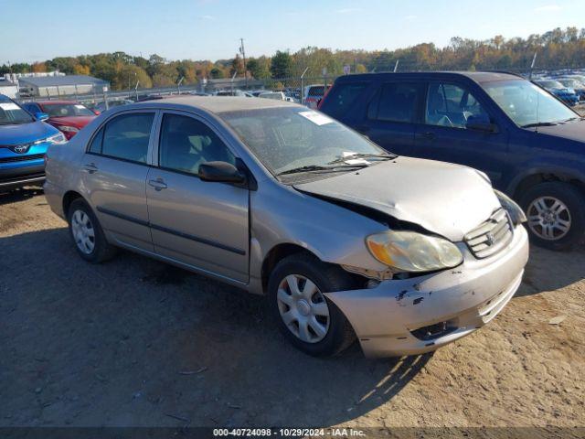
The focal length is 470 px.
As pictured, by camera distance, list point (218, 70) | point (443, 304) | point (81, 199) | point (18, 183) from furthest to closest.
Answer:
point (218, 70) > point (18, 183) > point (81, 199) > point (443, 304)

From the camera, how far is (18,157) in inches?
287

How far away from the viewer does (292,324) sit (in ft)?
10.6

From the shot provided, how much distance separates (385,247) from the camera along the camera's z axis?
273 cm

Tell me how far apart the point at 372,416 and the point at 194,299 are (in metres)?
1.97

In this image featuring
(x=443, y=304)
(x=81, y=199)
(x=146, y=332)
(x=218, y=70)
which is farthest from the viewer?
(x=218, y=70)

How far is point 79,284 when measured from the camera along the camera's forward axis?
4418 millimetres

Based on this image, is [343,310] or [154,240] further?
[154,240]

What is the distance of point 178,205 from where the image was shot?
3752 mm

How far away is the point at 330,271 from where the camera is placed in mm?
2898

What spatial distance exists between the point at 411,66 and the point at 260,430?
17.8 m

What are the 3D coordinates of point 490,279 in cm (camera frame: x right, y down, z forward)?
(121, 37, 288)

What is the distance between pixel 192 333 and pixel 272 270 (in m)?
0.80

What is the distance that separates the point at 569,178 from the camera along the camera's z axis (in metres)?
4.86

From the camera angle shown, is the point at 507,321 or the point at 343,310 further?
the point at 507,321

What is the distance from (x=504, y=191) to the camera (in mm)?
5246

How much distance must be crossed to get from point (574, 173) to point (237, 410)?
13.5ft

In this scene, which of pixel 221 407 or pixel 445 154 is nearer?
pixel 221 407

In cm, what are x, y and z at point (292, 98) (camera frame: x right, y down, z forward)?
(3, -664, 2577)

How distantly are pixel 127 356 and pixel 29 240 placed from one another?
3.28 m

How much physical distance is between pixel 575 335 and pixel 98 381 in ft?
10.8

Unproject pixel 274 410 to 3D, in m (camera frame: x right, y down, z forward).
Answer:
(-0.10, 1.09, 2.69)

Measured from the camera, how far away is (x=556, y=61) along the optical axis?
103ft
